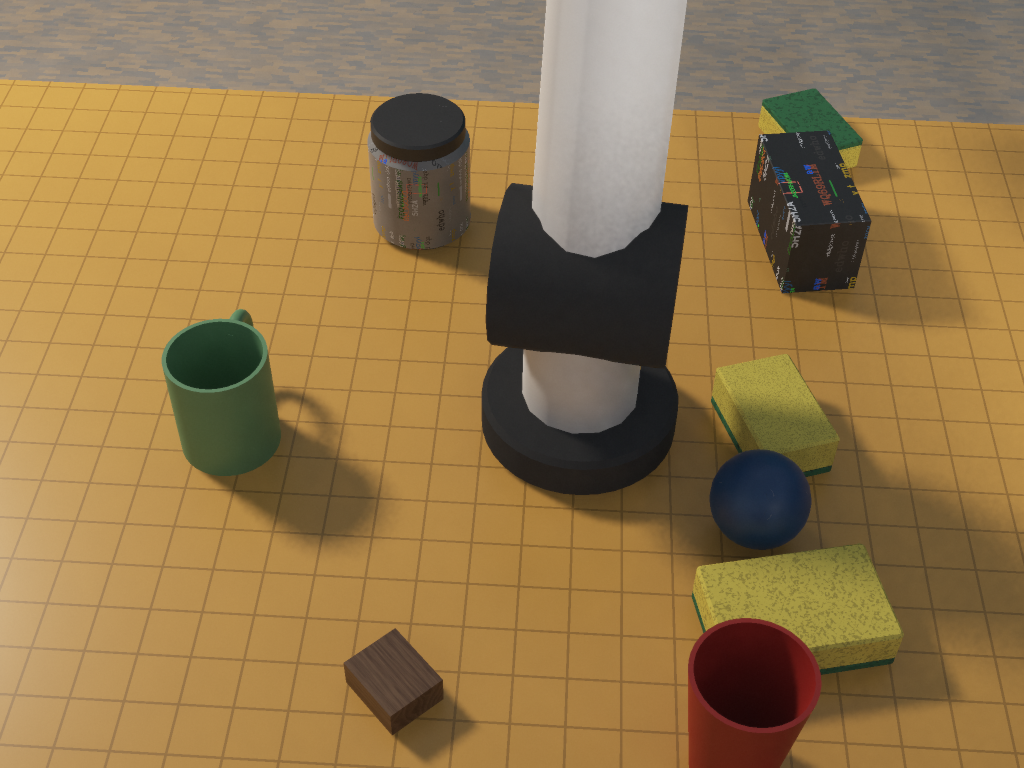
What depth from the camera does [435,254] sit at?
1130 millimetres

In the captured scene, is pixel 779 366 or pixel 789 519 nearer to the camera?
pixel 789 519

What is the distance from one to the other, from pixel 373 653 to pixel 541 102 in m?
0.350

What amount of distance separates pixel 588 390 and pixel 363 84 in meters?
1.553

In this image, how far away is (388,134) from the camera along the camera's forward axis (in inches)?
41.99

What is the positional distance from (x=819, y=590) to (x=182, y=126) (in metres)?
0.724

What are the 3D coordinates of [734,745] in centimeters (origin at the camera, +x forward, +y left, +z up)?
(73.5, -11.9, -19.4)

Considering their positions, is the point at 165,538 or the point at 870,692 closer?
the point at 870,692

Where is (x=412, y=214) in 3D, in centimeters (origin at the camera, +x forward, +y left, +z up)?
(109.9, 8.0, 13.6)

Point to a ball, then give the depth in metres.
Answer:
(760, 499), 0.879 metres

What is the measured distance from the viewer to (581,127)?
80.4 cm

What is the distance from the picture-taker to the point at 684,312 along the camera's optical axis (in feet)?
3.561

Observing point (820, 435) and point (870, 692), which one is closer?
point (870, 692)

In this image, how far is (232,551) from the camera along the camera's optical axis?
0.917 meters

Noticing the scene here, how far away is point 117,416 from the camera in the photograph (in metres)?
1.000

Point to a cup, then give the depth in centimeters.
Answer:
(749,693), 80.3 centimeters

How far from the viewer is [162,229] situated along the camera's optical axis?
3.763ft

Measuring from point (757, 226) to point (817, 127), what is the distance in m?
0.124

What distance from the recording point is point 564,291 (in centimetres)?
84.9
